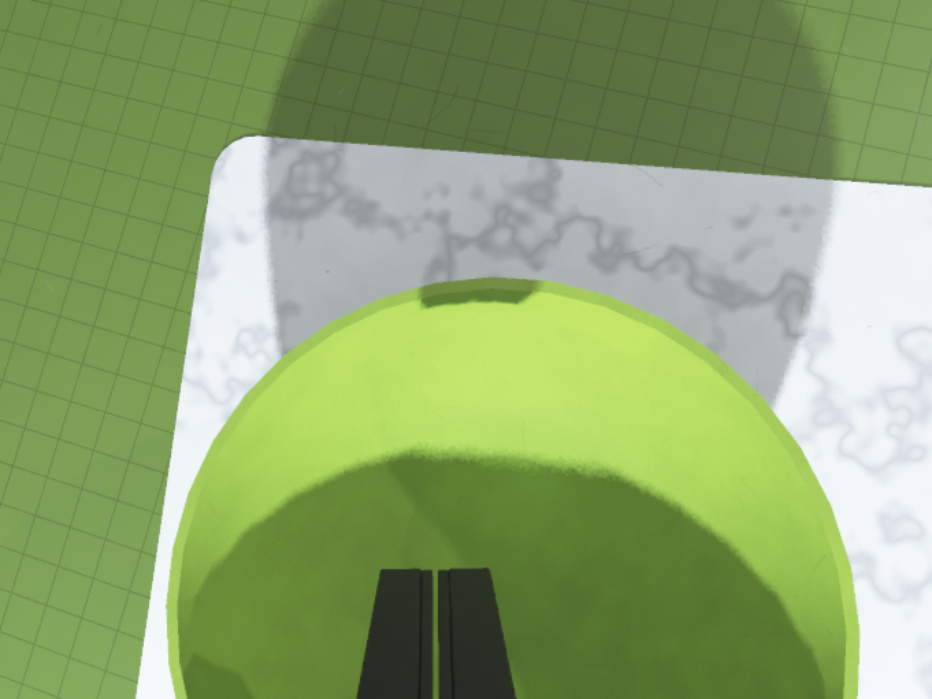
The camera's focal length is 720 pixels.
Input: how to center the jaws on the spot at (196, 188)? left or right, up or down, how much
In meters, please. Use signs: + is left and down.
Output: +0.089, -0.058
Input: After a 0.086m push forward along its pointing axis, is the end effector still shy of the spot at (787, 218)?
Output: yes
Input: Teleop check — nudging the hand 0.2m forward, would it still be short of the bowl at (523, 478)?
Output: no
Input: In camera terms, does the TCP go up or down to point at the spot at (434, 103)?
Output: up
